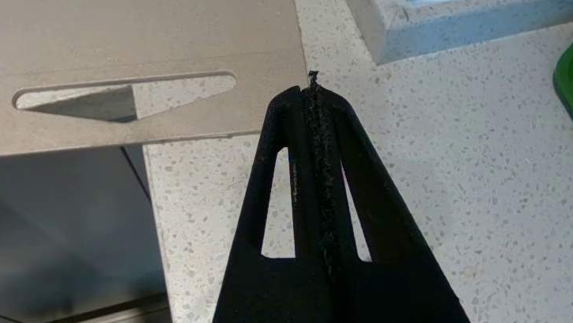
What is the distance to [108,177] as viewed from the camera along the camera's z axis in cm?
48.6

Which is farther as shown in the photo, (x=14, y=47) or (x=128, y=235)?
(x=128, y=235)

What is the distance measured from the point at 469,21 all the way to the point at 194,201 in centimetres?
22.1

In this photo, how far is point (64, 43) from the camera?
358mm

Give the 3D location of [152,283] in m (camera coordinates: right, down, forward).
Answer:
(-0.240, 0.218, 0.926)

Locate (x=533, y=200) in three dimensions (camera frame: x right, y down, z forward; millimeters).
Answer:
(155, 24, 332)

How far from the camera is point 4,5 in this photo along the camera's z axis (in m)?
0.369

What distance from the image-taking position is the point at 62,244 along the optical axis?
0.624m

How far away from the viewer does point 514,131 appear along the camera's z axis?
0.351 metres

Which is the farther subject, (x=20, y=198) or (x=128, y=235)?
(x=128, y=235)

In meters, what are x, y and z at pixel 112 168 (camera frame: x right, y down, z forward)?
(-0.161, 0.006, 0.468)

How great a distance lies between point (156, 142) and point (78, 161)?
14.6cm

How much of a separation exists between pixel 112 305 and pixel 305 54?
0.892 metres

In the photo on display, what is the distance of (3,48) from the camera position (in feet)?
1.163

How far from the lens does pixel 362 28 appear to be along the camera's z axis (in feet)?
1.210

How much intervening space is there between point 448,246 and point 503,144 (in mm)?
83

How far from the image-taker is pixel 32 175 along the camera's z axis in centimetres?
44.5

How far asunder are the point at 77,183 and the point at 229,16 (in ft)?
0.751

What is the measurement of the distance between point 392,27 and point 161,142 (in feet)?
0.551

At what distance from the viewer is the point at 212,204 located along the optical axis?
0.321 m

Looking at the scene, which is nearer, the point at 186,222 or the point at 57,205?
the point at 186,222

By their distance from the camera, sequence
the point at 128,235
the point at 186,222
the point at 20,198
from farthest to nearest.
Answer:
1. the point at 128,235
2. the point at 20,198
3. the point at 186,222

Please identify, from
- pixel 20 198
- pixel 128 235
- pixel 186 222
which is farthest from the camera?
pixel 128 235
